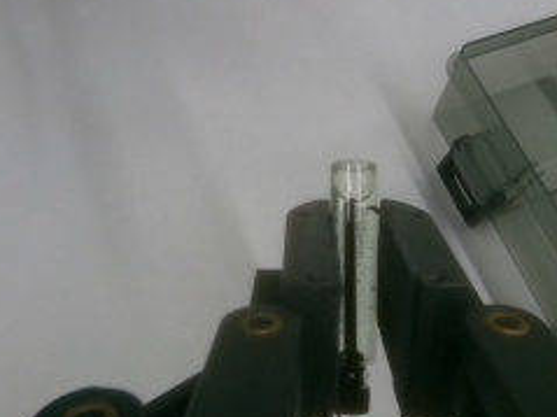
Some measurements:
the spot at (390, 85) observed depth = 209 mm.
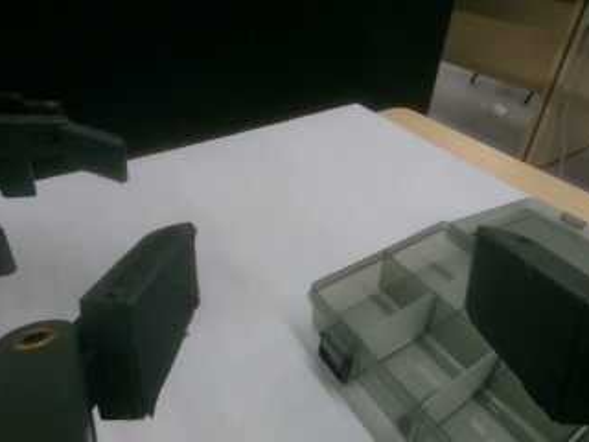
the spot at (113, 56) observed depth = 696 mm.
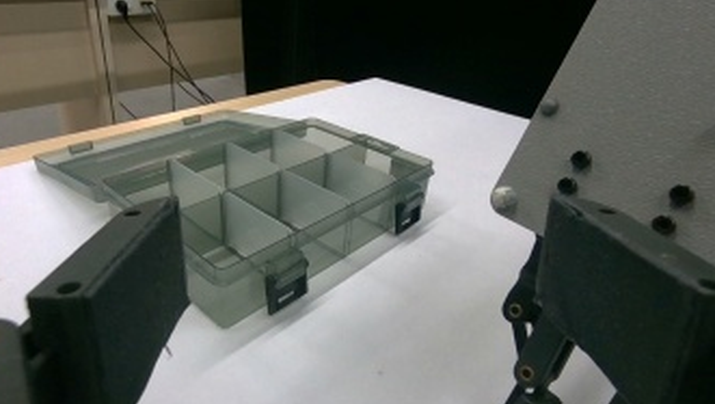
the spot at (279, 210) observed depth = 334 mm.
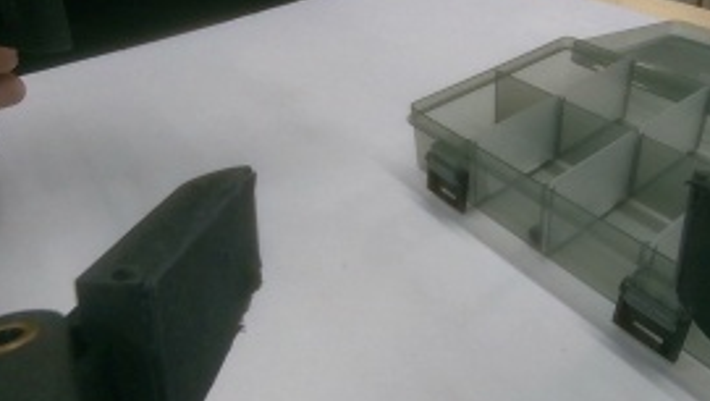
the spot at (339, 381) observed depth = 223 mm.
